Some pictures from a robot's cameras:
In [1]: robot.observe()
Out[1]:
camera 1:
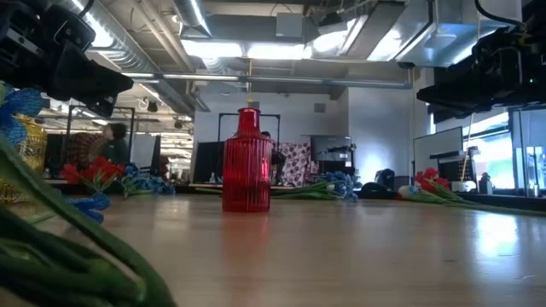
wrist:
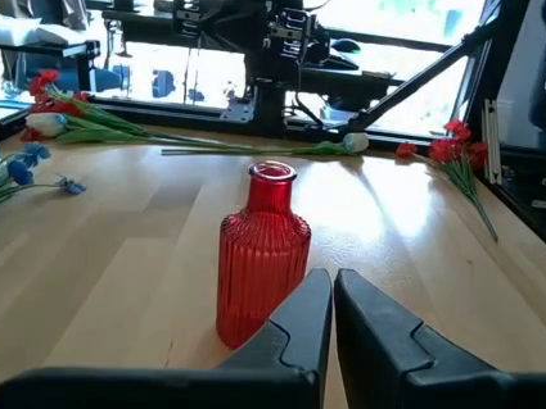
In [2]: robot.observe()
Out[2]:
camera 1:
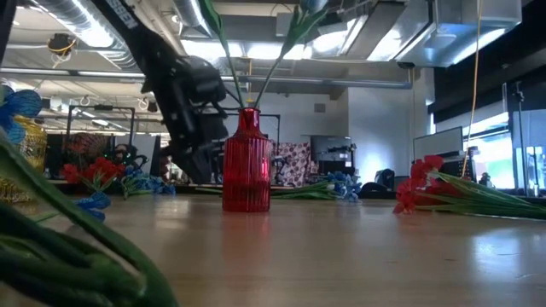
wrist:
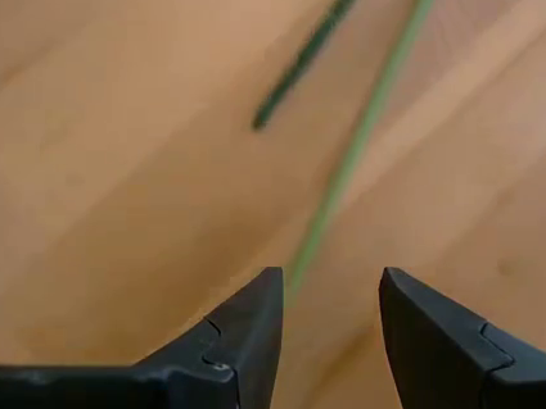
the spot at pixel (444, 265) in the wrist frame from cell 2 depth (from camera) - 5.5 inches.
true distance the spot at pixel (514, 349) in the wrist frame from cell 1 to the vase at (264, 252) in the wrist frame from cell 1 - 8.9 inches.
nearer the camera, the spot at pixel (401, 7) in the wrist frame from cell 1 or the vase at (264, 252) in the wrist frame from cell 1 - The vase at (264, 252) in the wrist frame from cell 1.
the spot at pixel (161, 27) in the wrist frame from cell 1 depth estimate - 40.4 inches.
